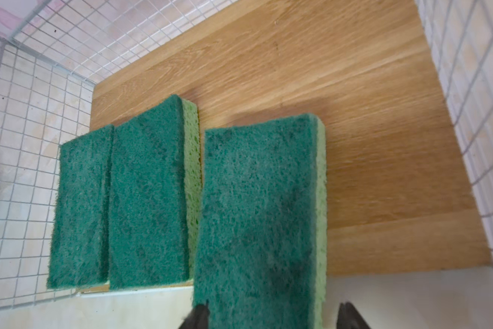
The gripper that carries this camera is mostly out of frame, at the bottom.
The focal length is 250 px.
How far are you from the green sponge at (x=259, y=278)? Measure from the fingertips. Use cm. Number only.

3

